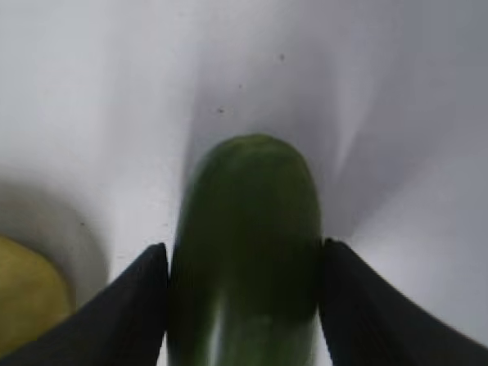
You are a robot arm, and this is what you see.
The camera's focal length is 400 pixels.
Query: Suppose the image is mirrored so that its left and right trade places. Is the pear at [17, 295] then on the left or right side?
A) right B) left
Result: A) right
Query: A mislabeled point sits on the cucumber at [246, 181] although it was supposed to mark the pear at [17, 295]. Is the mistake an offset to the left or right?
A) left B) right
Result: B) right
